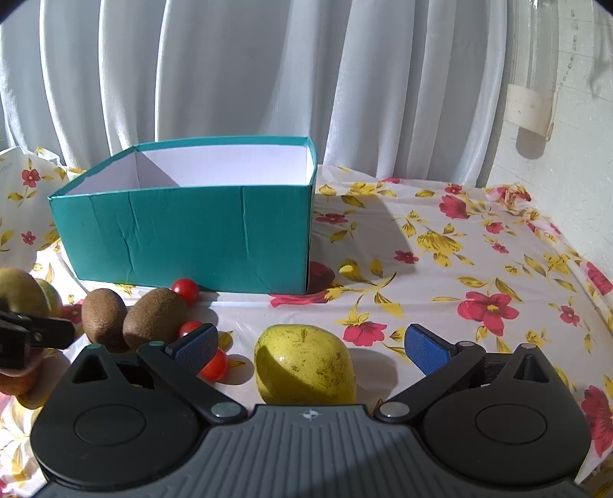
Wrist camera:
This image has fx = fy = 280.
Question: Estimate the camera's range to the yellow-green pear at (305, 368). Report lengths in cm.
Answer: 14.9 centimetres.

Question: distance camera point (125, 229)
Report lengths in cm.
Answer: 22.8 centimetres.

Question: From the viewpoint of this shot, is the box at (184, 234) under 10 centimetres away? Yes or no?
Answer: No.

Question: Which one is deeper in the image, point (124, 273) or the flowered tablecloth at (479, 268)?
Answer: The flowered tablecloth at (479, 268).

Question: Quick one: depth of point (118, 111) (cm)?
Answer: 39.4 centimetres.

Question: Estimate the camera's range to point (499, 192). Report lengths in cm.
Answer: 48.6 centimetres.

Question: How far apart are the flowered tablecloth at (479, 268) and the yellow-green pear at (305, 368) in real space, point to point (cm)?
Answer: 29.3 centimetres.

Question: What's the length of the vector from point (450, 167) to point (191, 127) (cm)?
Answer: 58.6 centimetres.

